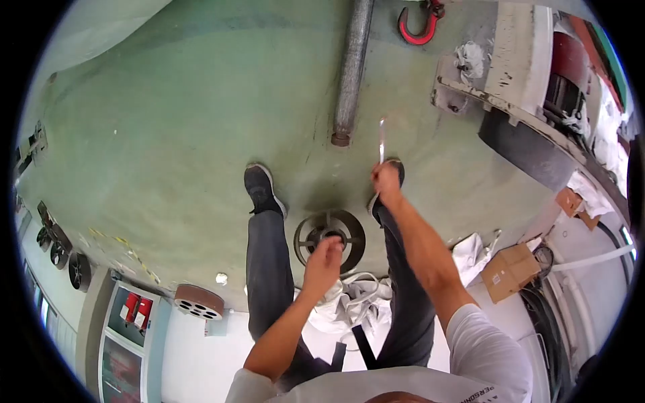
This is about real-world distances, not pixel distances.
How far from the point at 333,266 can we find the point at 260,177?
0.449 m

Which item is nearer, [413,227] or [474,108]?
[413,227]

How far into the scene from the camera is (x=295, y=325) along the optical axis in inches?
12.96

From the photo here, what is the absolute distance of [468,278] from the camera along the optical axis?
1.667 meters

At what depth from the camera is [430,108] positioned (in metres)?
0.670

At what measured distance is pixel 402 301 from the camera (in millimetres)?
457

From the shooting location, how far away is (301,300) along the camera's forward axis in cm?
35.0

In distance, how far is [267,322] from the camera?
40.7 cm

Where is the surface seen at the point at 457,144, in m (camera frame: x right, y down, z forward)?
(0.586, -0.203, 0.802)

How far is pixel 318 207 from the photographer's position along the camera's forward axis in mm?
879

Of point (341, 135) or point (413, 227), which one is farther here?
point (341, 135)

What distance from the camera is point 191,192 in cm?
77.3

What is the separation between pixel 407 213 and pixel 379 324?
1157 mm

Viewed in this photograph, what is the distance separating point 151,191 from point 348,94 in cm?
105.5

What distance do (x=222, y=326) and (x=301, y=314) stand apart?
1.790 meters

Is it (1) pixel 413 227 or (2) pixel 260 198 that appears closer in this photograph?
(1) pixel 413 227

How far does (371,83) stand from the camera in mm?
605

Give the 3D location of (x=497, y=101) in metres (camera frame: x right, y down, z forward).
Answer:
(0.413, -0.214, 0.347)

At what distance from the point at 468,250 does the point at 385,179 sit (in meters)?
1.353

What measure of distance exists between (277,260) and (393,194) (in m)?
0.359

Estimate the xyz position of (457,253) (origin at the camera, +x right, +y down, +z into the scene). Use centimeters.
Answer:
(98.7, 50.1, 132.0)
